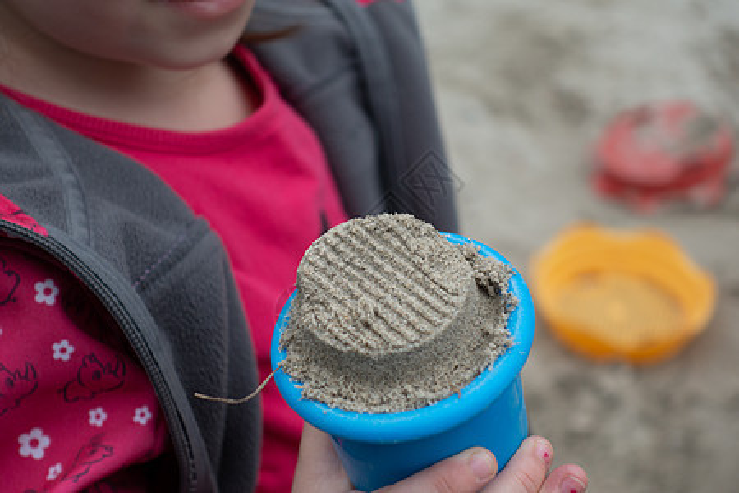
Measured from the camera, the yellow plastic sand toy near (621, 293) is 84.9 centimetres away.
Edge to edge, the sand inside bucket near (393, 316) spans 7.7 centimetres.
The yellow plastic sand toy near (621, 293) lies at a distance from the sand inside bucket near (393, 316) of about 49.8 centimetres.
